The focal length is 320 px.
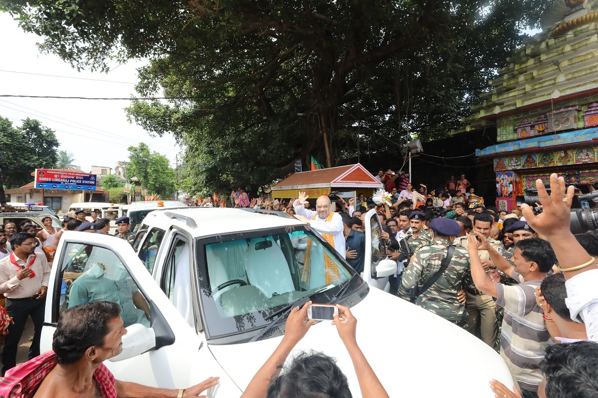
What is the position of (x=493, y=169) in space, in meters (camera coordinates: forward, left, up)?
(12.68, -7.81, 1.20)

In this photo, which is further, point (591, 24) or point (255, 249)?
point (591, 24)

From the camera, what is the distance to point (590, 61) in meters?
8.67

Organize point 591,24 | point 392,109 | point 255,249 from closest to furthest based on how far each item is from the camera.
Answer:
point 255,249
point 591,24
point 392,109

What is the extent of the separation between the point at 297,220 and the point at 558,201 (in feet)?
6.27

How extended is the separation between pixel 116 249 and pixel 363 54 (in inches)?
478

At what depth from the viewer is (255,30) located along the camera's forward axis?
34.0 ft

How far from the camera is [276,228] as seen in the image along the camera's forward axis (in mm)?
2609

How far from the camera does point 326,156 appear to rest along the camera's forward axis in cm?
1289

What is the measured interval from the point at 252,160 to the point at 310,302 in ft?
43.5

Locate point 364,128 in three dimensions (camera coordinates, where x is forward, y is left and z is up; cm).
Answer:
(1464, -304, 328)

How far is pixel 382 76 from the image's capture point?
1332 centimetres

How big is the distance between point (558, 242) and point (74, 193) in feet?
133

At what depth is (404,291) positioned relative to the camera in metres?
3.32

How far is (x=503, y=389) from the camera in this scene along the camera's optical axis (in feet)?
4.91

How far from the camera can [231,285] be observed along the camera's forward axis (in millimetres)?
2354

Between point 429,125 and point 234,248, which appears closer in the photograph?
point 234,248

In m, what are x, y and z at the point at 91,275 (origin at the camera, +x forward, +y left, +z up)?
(2.48, 1.63, -0.60)

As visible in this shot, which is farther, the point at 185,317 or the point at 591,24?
the point at 591,24

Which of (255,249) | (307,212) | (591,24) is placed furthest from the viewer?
(591,24)

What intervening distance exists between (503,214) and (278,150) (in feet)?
28.3

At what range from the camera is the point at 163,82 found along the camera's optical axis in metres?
14.1

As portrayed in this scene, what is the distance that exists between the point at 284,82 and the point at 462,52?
25.1ft
